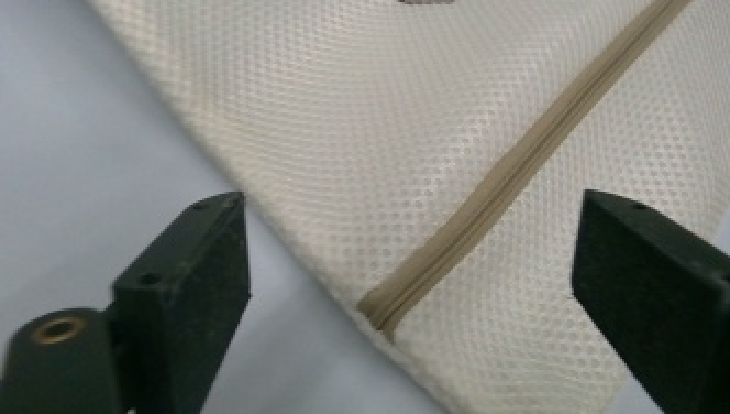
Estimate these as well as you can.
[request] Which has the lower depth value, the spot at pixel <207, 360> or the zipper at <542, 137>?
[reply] spot at pixel <207, 360>
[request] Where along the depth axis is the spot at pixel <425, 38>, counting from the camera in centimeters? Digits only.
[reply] 20.6
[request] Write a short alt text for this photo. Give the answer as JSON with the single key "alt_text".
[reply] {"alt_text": "A cream mesh fabric item with a tan zipper on a pale surface, seen between two dark gripper fingers."}
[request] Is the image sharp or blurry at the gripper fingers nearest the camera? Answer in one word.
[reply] Blurry
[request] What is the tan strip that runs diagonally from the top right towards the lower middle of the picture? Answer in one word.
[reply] Zipper
